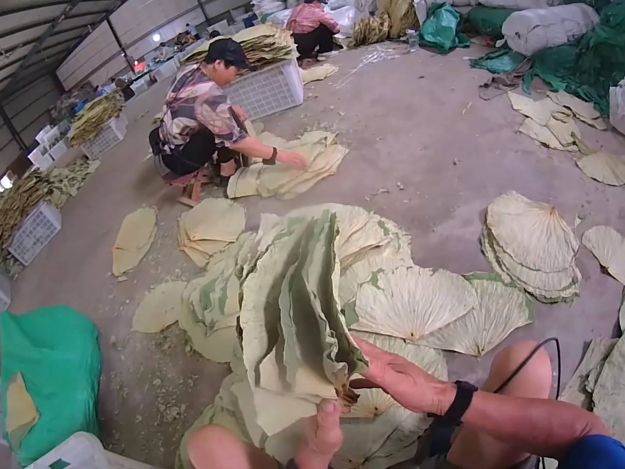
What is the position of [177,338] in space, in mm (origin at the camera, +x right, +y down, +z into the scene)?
(-550, 446, 1084)

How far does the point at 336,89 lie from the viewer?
2.002 meters

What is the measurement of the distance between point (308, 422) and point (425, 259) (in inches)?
29.41

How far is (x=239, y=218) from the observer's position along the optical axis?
1.414 metres

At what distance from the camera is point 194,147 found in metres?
1.403

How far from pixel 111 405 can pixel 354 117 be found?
1956mm

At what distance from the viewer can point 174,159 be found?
4.260 ft

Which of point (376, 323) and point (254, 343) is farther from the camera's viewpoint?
point (376, 323)

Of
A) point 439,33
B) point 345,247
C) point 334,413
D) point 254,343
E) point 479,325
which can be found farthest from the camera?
point 439,33

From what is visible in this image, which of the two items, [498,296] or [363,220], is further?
[363,220]

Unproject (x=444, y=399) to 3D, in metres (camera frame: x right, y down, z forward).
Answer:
(0.149, 0.190, 0.273)

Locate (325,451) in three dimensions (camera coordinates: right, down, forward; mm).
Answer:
(18, 267, 289)

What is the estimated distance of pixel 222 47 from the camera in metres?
1.121

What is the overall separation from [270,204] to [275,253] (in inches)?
46.19

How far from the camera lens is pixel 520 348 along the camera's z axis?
327 mm

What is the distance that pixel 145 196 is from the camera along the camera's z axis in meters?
1.893

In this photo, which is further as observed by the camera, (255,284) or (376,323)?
(376,323)

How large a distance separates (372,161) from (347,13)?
3.002 metres

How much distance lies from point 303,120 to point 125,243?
1.397 m

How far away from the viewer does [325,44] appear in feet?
8.002

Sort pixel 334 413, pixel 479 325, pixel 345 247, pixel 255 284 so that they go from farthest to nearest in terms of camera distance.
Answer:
pixel 345 247, pixel 479 325, pixel 334 413, pixel 255 284

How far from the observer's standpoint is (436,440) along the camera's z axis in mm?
516

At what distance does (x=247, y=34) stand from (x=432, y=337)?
191.3 centimetres
